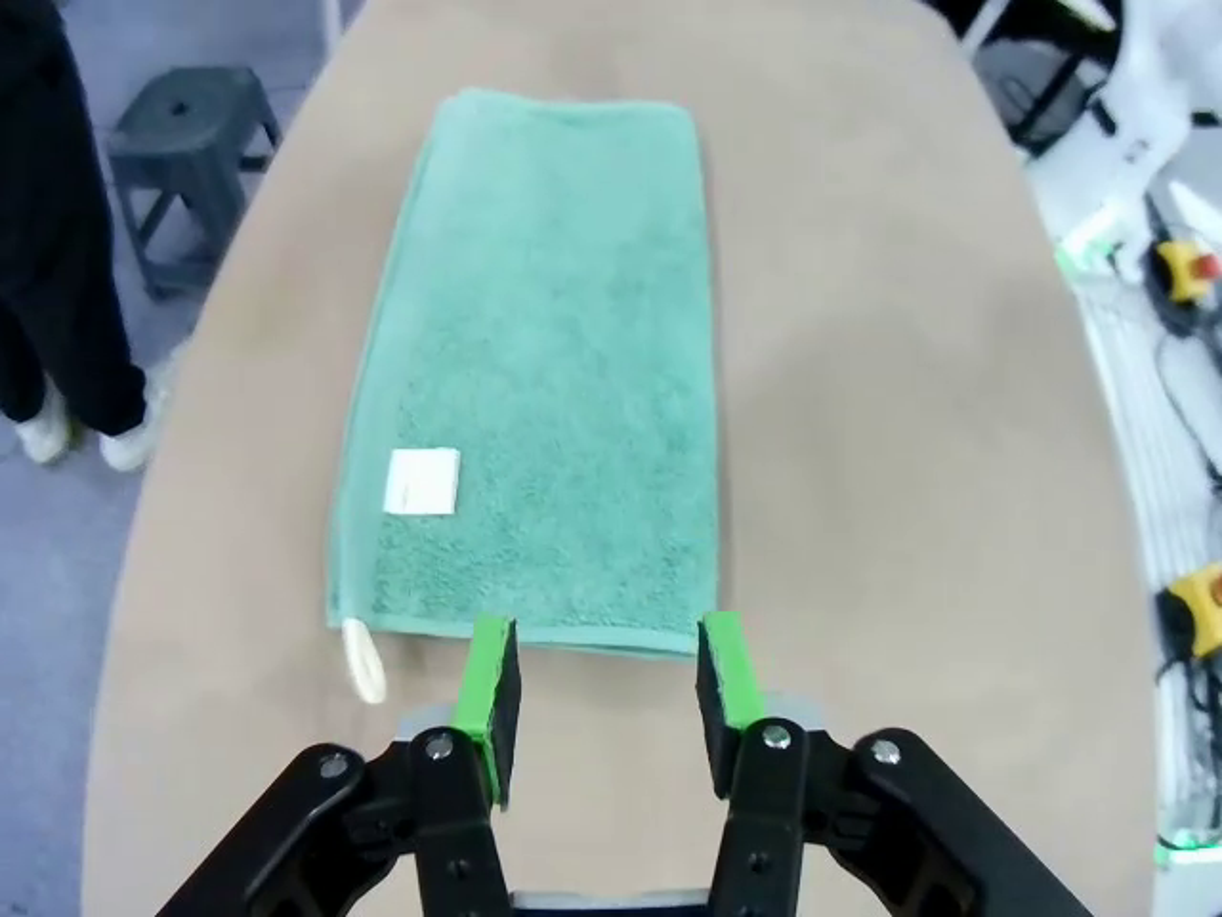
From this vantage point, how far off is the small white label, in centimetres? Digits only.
30.1
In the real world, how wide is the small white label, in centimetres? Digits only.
3.2
